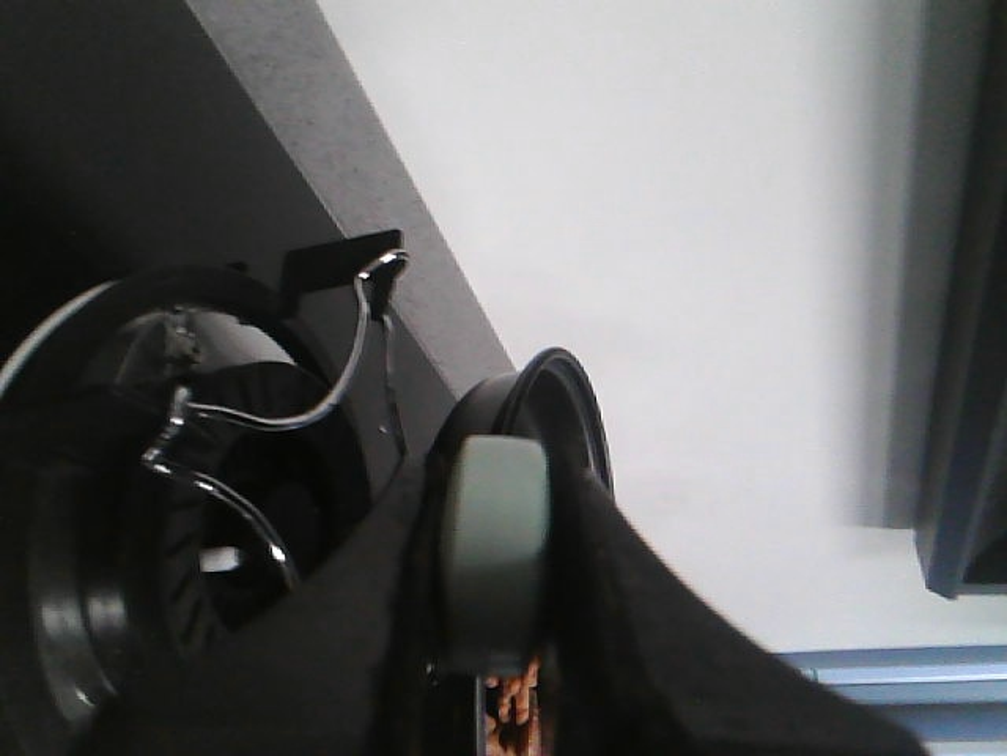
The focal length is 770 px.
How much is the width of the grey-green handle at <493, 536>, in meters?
Around 0.014 meters, I'd say.
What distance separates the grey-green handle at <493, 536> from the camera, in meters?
About 0.103 meters from the camera.
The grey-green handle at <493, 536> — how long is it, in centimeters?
3.3 centimeters end to end.
